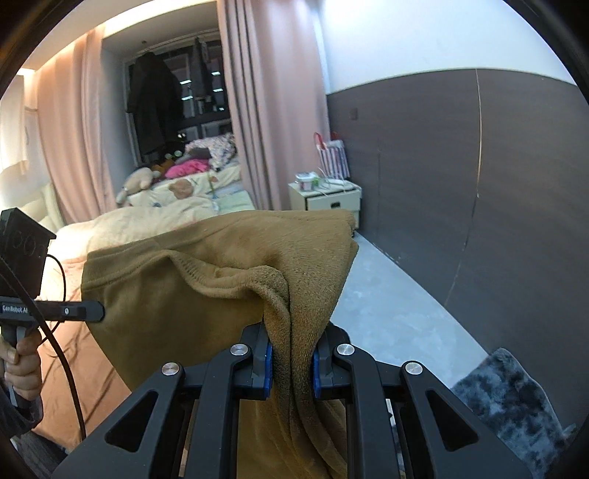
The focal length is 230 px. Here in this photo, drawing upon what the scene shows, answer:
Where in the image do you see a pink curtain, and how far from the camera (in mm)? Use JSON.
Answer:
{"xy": [272, 111], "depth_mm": 1621}

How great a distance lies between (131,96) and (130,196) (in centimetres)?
91.3

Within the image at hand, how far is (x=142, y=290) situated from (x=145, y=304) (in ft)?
0.036

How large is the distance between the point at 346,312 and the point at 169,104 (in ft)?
7.820

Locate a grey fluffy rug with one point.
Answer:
[512,398]

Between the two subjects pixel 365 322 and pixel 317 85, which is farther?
pixel 317 85

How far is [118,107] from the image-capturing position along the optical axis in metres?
1.284

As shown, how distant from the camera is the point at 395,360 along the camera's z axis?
857 millimetres

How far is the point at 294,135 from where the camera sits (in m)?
1.769

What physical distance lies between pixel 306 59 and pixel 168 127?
1.443 meters

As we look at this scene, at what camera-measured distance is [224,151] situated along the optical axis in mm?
1893

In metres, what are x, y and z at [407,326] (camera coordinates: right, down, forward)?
(0.581, 0.383, 1.017)

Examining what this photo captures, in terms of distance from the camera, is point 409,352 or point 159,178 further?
point 159,178

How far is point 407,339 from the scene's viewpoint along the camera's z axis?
3.107 feet

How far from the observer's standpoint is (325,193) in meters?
1.660

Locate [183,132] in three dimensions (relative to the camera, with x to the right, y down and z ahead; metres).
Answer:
(-1.119, -1.225, 2.013)

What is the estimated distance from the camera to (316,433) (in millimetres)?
86

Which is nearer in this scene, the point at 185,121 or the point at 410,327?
the point at 410,327

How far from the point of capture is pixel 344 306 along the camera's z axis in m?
1.203
